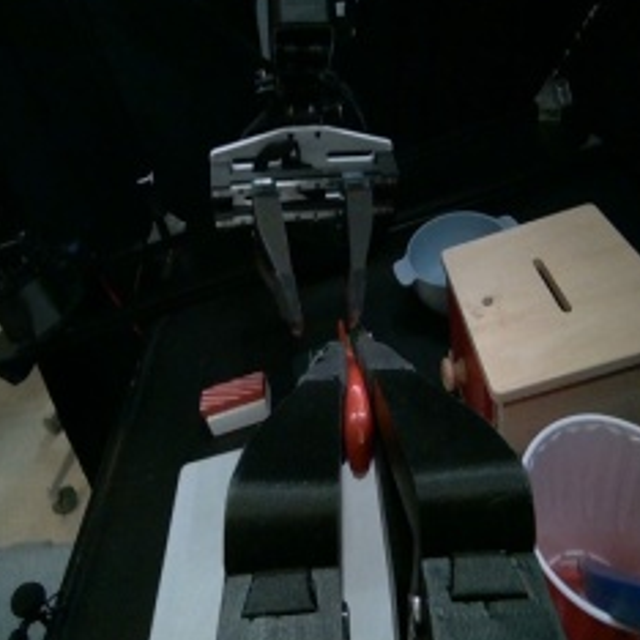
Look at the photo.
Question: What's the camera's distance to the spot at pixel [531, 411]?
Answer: 12.7 inches

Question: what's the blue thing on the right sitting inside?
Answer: the big cup or bucket

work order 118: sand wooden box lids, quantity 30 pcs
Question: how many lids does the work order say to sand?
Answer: 30 pcs

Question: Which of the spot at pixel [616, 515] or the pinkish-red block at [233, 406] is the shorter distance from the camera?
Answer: The spot at pixel [616, 515]

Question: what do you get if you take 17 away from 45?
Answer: 45 minus 17 is 28.

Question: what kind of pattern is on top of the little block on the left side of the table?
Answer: it has red and white stripes.

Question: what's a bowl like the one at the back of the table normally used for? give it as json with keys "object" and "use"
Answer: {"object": "bowl", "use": "holding food"}

